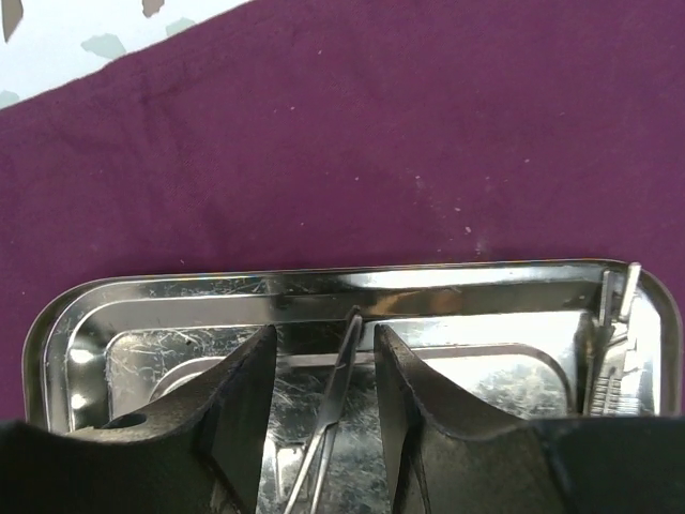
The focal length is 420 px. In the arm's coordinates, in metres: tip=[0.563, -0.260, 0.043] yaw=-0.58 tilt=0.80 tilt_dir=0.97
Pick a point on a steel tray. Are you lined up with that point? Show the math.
Steel tray: pixel (505, 327)
Going straight down, the gripper lands at: (327, 321)
Gap right in the image ≈ 0.072 m
Gap up in the image ≈ -0.002 m
Image right, in the arm's axes = (cos(yaw), sin(yaw)) = (cos(-0.58), sin(-0.58)) = (0.836, -0.548)
Image up, in the arm's axes = (-sin(yaw), cos(yaw)) = (0.548, 0.836)
Move = gap right · image right + gap up · image up = 0.072 · (0.836, -0.548) + (-0.002) · (0.548, 0.836) = (0.059, -0.041) m
Target = tip + move = (0.563, -0.260) + (0.059, -0.041) = (0.622, -0.301) m
Distance to move = √(0.059² + (-0.041)²) = 0.072 m
Lined up (within 0.02 m)? 0.072 ≥ 0.02, so no
